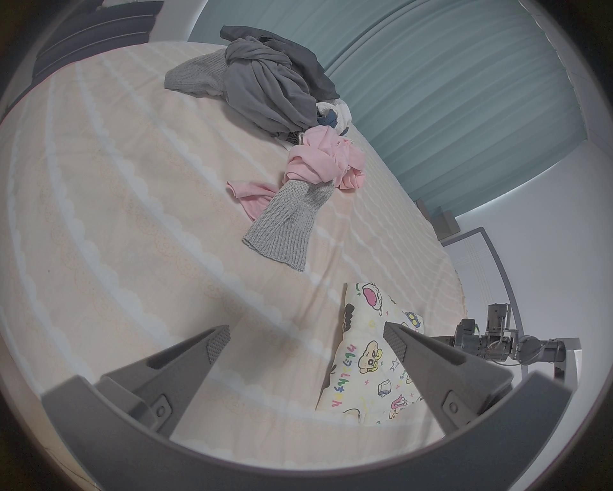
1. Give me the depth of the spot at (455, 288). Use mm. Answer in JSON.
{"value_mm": 682}
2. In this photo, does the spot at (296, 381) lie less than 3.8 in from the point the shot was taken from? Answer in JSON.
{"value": false}
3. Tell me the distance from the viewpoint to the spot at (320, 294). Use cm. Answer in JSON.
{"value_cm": 22}
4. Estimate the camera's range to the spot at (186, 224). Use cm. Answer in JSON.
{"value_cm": 15}
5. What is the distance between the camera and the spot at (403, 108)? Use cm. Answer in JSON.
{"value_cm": 90}
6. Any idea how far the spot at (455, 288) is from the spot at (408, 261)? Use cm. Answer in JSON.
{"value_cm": 51}
